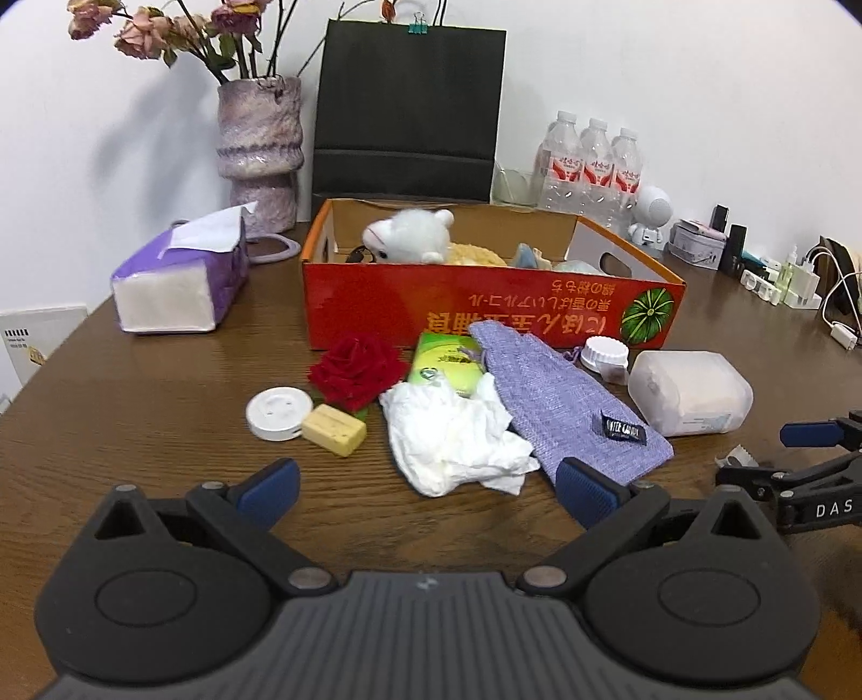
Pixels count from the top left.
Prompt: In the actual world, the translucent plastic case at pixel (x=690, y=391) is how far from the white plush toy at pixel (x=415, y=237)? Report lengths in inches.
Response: ~8.6in

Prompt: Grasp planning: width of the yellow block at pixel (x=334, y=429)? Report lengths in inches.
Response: Maybe 0.9in.

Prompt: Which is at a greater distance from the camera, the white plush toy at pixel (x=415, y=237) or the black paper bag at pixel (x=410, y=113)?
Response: The black paper bag lies farther out.

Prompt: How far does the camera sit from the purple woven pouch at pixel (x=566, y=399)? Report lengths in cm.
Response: The camera is 25.1cm from the purple woven pouch at pixel (x=566, y=399).

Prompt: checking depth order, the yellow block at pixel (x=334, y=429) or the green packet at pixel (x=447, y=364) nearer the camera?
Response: The yellow block.

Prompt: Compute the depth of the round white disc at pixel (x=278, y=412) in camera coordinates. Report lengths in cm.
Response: Close to 22.7cm.

